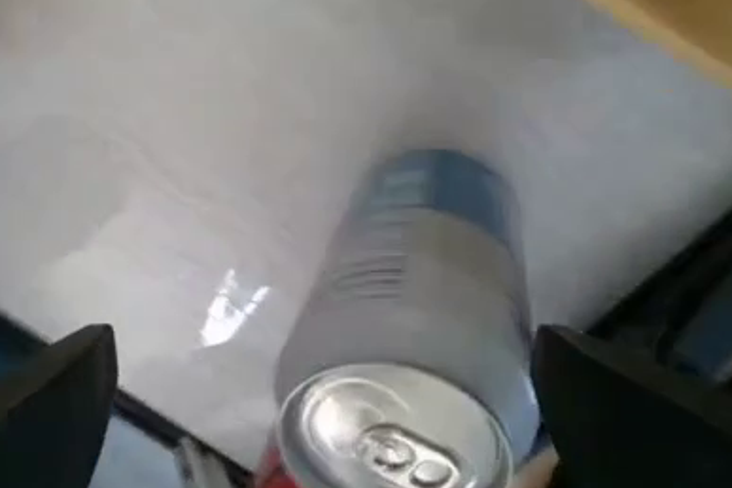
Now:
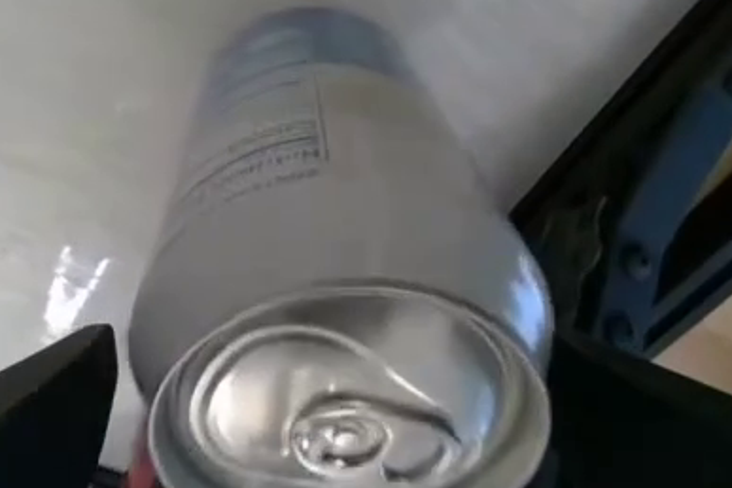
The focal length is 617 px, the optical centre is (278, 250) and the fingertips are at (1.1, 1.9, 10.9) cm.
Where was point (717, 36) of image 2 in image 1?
out of view
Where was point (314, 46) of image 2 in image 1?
[433, 191]
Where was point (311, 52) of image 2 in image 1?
[428, 196]
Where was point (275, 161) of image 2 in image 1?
[372, 283]
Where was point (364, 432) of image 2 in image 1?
[400, 450]
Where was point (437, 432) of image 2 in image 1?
[447, 462]
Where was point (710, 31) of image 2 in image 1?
out of view
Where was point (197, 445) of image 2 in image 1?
[304, 438]
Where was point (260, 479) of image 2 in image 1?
[338, 469]
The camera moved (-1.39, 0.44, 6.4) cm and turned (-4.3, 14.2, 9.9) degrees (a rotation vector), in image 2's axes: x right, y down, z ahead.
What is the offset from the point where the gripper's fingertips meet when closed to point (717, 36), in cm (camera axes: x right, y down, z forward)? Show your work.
Same point in image 1: out of view, so can't triangulate
Estimated depth ≈ 16.7 cm
Right of the camera ≈ 12.1 cm
Down from the camera ≈ -5.9 cm
Offset = (right, down, depth) − fingertips = (12.1, -5.9, 16.7) − (1.1, 1.9, 10.9) = (11.0, -7.8, 5.8) cm
Would closing now pinch that exact spot? no
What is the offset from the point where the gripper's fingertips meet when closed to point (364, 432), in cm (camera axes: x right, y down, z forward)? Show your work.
Same point in image 1: (400, 450)
Lens distortion: small
Corrected for the turn = (400, 450) rotated by (4.3, -14.2, -9.9) degrees = (272, 386)
Disparity in x = 272 − 364 = -92 px
Pixels from centre = 272 − 278 = -6 px
Depth = (focal length × move right − pixels from centre × move ahead) ÷ disparity = (617 × (-1.39) − (-6) × 6.4) ÷ (-92) = (-857.63 − (-38.4)) ÷ (-92) = -819.23 ÷ (-92) = 8.9 cm
Right of the camera = (x − centre x) × depth ÷ focal length = (364 − 278) × 8.9 ÷ 617 = 1.2 cm
Down from the camera = (y − centre y) × depth ÷ focal length = (432 − 250) × 8.9 ÷ 617 = 2.6 cm
Offset = (right, down, depth) − fingertips = (1.2, 2.6, 8.9) − (1.1, 1.9, 10.9) = (0.1, 0.7, -2.0) cm
Would closing now pinch that exact spot? yes
